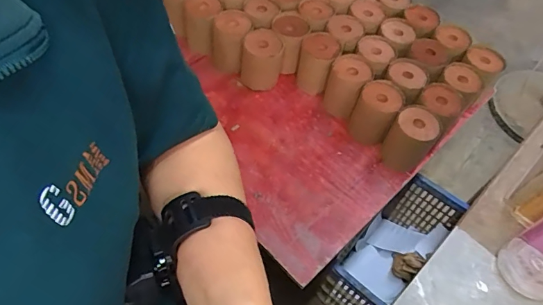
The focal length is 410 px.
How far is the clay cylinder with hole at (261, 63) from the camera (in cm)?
89.1
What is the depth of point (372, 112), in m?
0.776
